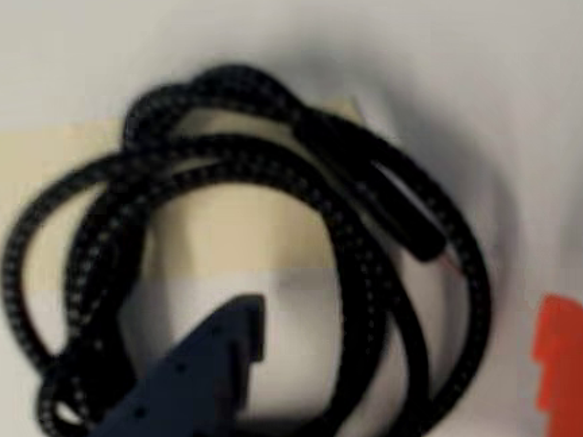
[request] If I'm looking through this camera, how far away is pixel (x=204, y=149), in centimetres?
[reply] 18.1
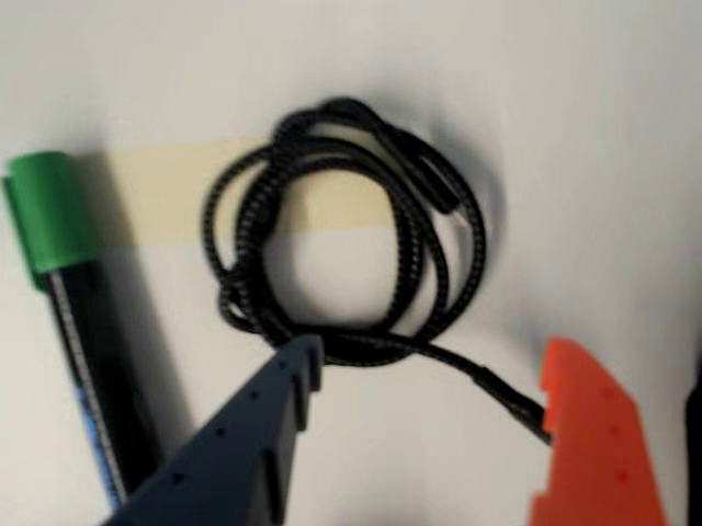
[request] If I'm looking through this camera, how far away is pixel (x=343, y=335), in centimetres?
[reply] 26.2
